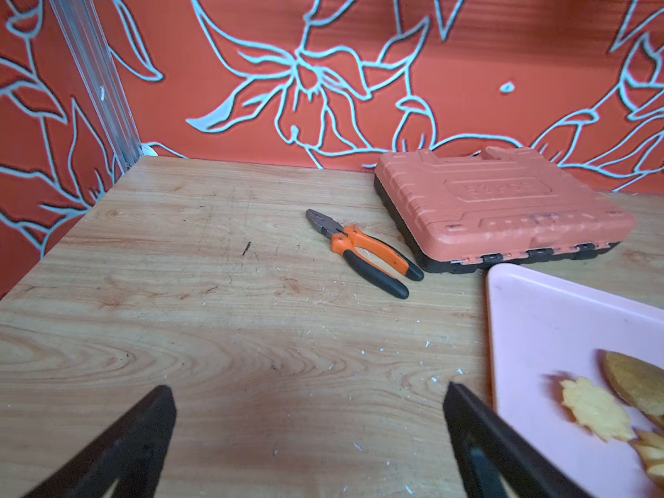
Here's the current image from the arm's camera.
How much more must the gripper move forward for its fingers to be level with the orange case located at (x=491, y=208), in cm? 24.6
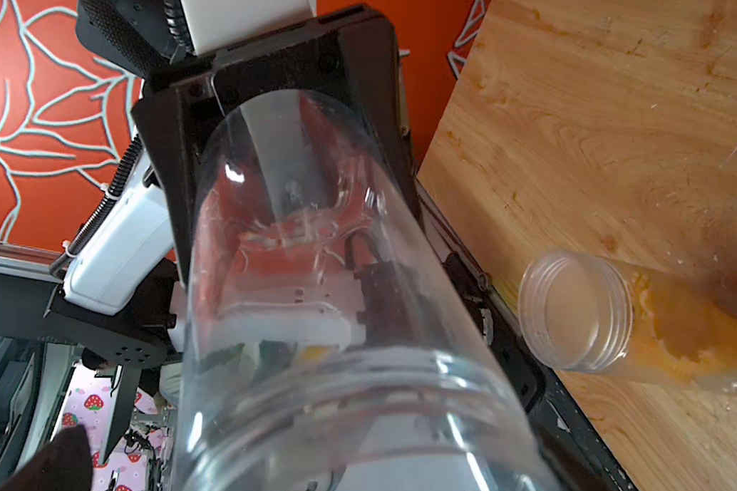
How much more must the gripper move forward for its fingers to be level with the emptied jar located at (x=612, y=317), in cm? 13.5
